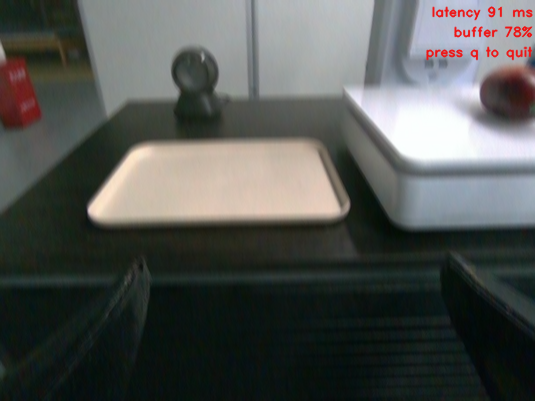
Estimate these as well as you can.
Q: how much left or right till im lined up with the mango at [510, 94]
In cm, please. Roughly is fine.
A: Right: 26 cm.
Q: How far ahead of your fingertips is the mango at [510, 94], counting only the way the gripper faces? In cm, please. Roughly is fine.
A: 31 cm.
